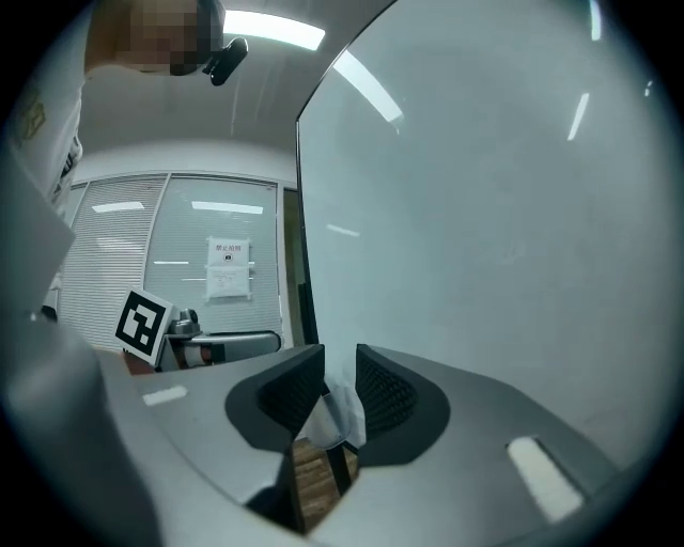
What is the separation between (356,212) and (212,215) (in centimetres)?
146.8

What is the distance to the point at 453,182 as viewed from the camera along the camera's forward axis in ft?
0.351

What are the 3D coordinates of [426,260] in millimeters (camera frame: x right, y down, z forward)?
(73, -9, 131)

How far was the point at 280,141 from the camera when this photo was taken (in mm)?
1622

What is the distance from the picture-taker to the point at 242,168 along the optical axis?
51.45 inches

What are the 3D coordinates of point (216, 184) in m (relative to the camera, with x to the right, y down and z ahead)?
(-1.156, -0.790, 1.154)

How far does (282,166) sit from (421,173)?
1.932m

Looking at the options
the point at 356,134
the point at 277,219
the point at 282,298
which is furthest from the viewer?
the point at 277,219

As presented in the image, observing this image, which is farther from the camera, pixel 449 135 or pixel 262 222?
pixel 262 222

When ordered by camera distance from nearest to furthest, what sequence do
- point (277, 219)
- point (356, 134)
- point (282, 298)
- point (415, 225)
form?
1. point (415, 225)
2. point (356, 134)
3. point (282, 298)
4. point (277, 219)

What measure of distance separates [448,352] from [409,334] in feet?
0.128

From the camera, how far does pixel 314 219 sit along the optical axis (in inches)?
11.46

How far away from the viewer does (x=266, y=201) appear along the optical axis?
4.545 feet

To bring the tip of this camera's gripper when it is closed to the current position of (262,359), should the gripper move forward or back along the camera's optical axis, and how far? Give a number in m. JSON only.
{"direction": "back", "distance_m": 0.030}

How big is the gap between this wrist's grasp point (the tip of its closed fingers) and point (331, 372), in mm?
184

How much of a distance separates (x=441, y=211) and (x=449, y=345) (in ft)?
0.367

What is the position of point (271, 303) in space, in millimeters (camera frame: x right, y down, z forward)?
(-555, 267, 1198)

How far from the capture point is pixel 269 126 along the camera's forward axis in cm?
158.6

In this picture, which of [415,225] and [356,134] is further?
[356,134]

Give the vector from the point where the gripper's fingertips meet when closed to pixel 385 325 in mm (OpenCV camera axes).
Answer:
(53, 7, 59)

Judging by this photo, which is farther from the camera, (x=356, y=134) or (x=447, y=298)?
(x=356, y=134)

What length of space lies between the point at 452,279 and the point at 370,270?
0.090m

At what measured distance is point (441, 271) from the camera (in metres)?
0.120

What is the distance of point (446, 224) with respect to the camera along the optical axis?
116mm

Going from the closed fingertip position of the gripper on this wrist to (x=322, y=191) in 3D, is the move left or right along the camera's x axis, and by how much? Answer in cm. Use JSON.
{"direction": "left", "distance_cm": 2.9}

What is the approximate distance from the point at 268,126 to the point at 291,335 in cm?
249.4

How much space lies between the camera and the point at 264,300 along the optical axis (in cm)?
117.3
